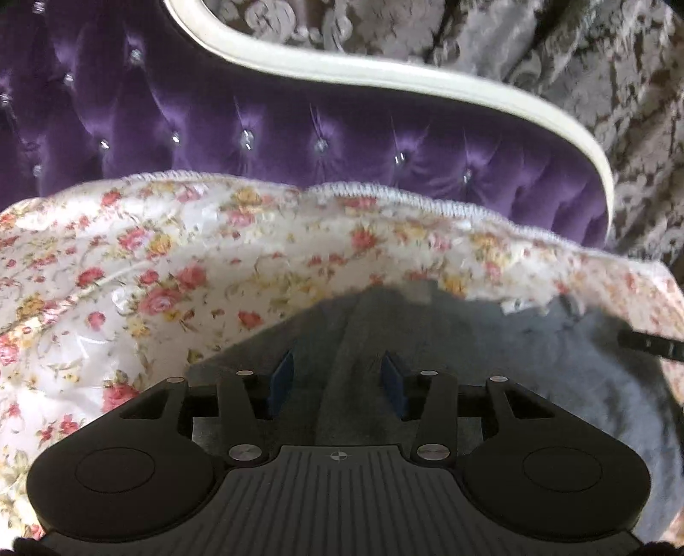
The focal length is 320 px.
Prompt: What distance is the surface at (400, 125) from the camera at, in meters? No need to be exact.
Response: 0.33 m.

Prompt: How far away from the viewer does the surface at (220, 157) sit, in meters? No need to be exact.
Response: 0.33 m.

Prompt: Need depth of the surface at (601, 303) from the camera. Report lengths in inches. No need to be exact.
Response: 11 in.

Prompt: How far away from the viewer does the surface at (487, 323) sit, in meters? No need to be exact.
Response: 0.22 m.

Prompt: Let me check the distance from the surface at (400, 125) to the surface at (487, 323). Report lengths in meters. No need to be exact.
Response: 0.25 m.

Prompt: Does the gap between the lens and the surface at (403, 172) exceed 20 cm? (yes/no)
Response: Yes.

